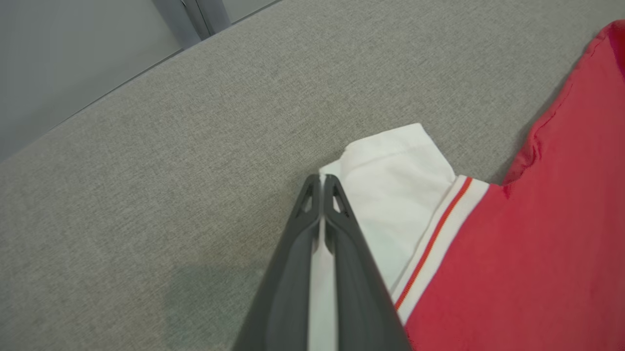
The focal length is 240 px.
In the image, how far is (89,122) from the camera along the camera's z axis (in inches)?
6.57

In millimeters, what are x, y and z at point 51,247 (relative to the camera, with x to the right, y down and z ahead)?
(-163, 50, 139)

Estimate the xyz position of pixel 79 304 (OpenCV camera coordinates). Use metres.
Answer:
(-0.138, 0.082, 0.132)

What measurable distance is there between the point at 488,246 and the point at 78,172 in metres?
0.28

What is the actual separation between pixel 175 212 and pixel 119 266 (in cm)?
4.4

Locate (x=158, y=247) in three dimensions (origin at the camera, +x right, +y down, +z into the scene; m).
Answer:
(-0.094, 0.049, 0.144)

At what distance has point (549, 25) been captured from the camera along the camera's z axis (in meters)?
0.22

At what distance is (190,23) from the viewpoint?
433 mm

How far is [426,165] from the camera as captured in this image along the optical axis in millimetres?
160

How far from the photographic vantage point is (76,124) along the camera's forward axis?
16.6 cm

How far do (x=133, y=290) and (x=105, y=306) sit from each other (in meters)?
0.02

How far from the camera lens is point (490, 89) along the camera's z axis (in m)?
0.19

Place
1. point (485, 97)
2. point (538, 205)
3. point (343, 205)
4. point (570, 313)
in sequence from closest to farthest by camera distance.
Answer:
point (343, 205)
point (570, 313)
point (538, 205)
point (485, 97)

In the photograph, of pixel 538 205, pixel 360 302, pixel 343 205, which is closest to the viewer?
pixel 360 302

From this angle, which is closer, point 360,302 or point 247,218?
point 360,302

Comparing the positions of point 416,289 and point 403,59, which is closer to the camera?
point 416,289

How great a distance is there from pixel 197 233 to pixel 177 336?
2.31 inches

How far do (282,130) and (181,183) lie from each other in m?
0.07

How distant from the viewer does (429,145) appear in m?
0.16

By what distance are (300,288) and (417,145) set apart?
133 millimetres

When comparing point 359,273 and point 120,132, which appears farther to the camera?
point 120,132

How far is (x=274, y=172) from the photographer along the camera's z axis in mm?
160

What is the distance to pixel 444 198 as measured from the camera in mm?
156
